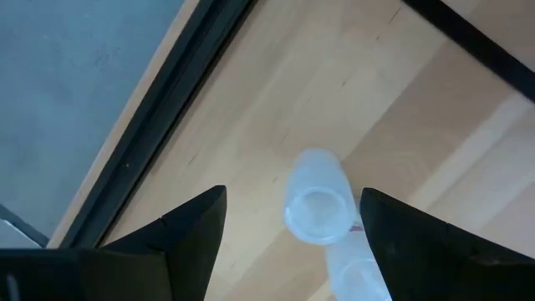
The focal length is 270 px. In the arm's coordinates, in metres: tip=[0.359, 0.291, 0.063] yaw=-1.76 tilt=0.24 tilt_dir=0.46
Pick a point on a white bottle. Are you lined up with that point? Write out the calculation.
White bottle: at (322, 216)
Spot straight below the gripper: (297, 189)
Error right in the picture ≈ 0.011 m
Error up in the picture ≈ -0.011 m
Picture right, in the arm's axes = (cos(yaw), sin(yaw)) = (cos(-1.76), sin(-1.76)) = (-0.188, -0.982)
Picture up, in the arm's axes = (-sin(yaw), cos(yaw)) = (0.982, -0.188)
Move = error right × picture right + error up × picture up = 0.011 × (-0.188, -0.982) + (-0.011) × (0.982, -0.188) = (-0.013, -0.009) m
Goal = tip + move = (0.359, 0.291) + (-0.013, -0.009) = (0.346, 0.282) m
Distance to move = √((-0.013)² + (-0.009)²) = 0.016 m
Lined up (within 0.02 m)? 0.016 < 0.02, so yes
